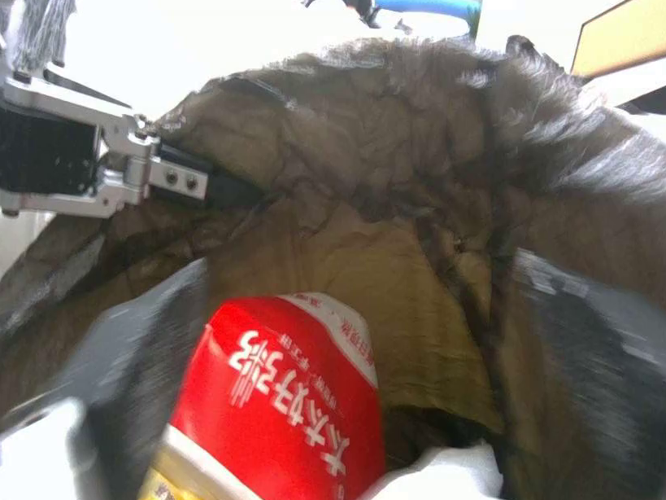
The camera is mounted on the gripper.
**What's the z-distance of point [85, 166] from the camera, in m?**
0.170

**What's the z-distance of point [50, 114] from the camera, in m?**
0.156

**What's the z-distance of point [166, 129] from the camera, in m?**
0.191

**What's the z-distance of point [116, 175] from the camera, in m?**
0.183

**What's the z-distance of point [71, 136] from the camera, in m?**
0.163

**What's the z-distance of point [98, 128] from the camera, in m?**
0.172

